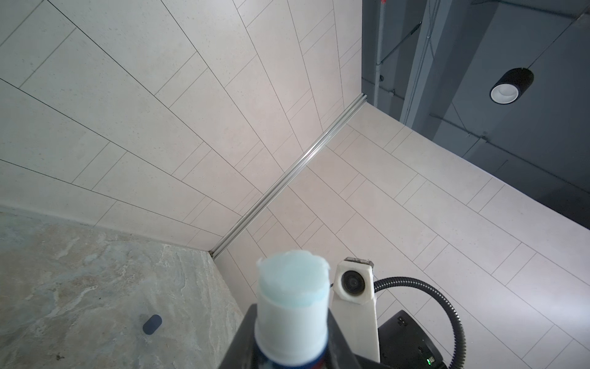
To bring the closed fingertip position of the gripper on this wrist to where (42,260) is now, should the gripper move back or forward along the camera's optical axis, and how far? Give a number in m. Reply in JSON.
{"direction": "forward", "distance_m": 0.273}

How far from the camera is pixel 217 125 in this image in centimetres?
59.2

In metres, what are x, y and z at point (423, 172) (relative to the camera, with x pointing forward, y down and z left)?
(0.780, -0.085, -0.528)

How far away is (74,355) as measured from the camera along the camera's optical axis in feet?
1.015

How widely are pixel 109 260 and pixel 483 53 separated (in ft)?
11.776

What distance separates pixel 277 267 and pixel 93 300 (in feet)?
1.659

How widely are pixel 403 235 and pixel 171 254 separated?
2.608 feet

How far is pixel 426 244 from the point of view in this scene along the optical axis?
70.1 cm

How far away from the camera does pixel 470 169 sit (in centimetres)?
73.4

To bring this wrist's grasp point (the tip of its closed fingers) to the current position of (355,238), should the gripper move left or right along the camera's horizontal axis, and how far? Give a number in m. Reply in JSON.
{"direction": "right", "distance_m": 0.266}

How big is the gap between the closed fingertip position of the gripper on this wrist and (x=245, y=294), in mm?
819

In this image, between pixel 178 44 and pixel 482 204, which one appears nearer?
pixel 178 44

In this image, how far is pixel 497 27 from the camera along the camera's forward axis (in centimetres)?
208.1

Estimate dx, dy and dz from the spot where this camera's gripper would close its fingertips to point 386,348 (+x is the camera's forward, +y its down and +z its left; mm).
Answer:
(139, 110, -116)

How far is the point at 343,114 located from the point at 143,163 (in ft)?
2.600

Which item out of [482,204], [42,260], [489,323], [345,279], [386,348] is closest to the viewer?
[345,279]

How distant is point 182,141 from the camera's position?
1.830ft

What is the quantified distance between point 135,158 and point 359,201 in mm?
739

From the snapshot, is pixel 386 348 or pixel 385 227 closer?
pixel 386 348

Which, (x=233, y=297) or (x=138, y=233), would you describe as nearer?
(x=138, y=233)

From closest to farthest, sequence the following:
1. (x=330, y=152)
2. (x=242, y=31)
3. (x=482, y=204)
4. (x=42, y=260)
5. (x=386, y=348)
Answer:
(x=386, y=348)
(x=42, y=260)
(x=242, y=31)
(x=482, y=204)
(x=330, y=152)

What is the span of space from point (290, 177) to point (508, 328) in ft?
2.676

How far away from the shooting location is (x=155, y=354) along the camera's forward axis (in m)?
0.406

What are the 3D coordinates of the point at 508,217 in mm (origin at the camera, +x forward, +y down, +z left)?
(657, 63, -716)

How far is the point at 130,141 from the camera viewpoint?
48.1 cm

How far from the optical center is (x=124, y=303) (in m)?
0.431

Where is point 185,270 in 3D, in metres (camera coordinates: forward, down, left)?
(0.668, 0.224, 0.322)
